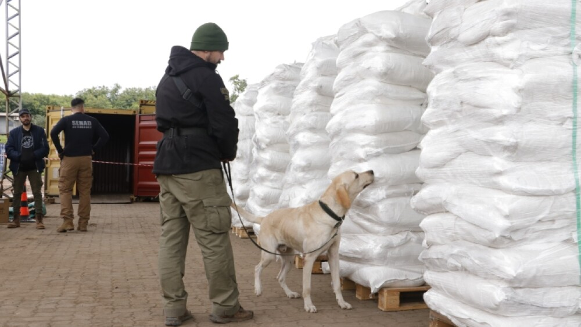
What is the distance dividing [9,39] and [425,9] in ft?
45.8

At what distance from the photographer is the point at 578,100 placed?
2.99 m

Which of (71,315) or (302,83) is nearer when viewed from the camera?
(71,315)

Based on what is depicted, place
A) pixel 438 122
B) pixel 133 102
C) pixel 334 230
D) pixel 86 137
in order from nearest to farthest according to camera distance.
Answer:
pixel 438 122, pixel 334 230, pixel 86 137, pixel 133 102

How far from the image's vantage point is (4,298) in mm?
4535

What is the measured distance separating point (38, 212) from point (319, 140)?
5.63 m

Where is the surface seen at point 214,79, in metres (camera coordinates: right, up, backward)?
(-0.48, 0.53, -3.79)

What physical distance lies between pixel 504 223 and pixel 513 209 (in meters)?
0.08

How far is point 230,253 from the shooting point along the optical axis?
12.8 ft

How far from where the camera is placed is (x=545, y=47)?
9.91ft

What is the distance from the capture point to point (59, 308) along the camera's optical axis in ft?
14.0

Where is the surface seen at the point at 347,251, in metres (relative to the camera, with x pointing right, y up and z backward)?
(0.44, -0.68, -4.64)

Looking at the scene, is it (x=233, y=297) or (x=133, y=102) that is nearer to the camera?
(x=233, y=297)

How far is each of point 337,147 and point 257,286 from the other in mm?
1288

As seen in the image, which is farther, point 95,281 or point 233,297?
point 95,281

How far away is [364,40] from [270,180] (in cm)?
295

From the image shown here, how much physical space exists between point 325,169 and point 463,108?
2589 millimetres

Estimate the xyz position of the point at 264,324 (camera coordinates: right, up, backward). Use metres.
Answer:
(-0.17, -1.06, -3.93)

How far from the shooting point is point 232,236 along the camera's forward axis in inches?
342

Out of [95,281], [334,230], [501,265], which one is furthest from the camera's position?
[95,281]

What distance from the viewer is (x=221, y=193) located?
3.88 meters

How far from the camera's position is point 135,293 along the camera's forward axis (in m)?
4.82

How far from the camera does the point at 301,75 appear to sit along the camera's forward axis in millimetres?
5961
